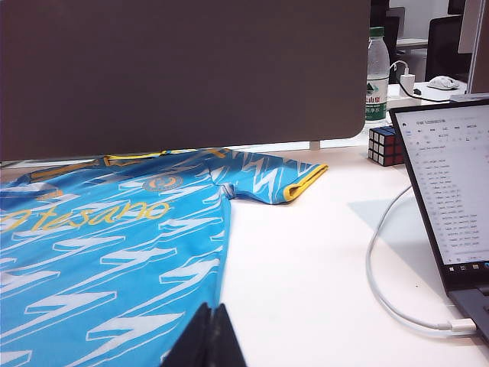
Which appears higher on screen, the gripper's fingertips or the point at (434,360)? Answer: the gripper's fingertips
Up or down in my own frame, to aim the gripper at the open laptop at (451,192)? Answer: down
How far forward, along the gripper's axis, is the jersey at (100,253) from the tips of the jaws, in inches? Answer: ~10.7 in
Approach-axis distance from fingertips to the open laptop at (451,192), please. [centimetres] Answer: ~24.6 cm
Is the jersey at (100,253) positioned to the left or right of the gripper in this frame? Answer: left
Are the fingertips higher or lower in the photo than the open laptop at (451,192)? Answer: lower
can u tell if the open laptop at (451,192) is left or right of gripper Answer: right
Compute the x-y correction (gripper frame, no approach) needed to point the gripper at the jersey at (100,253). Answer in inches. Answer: 7.4 in left, then 9.2 in down
